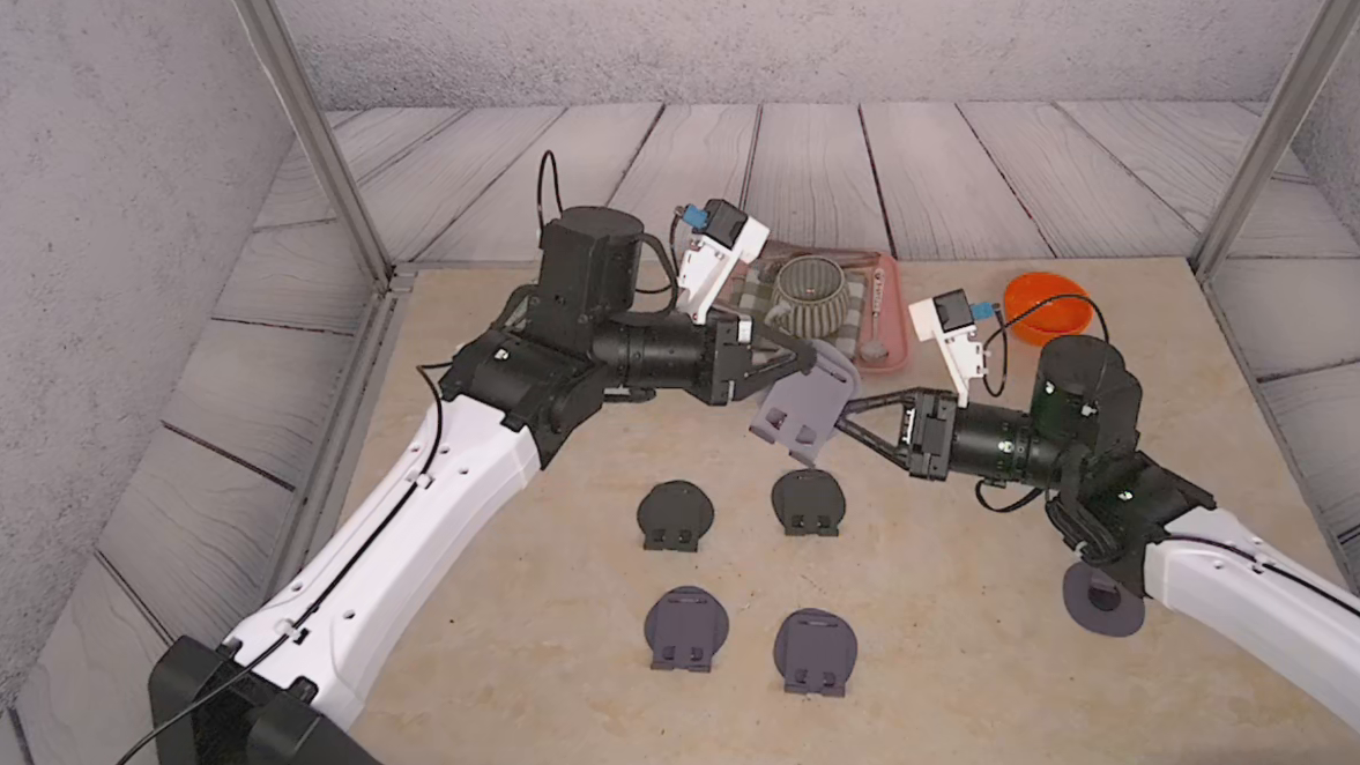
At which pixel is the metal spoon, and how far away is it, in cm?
(871, 353), 110.9 cm
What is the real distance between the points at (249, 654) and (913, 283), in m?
0.957
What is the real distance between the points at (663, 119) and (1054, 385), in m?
0.661
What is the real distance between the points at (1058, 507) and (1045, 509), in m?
0.010
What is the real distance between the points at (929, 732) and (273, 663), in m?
0.622
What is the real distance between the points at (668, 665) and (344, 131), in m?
0.763
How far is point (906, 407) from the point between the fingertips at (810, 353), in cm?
8.6
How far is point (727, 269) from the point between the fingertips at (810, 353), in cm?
10.4
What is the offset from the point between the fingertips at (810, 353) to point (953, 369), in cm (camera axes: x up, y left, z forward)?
-1.2, -11.0, -1.5
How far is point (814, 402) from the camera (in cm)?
70.3
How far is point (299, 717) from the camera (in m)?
0.400
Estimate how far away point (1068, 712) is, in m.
0.849
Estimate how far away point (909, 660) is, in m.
0.878
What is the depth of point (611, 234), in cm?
56.4
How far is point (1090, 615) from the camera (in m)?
0.910
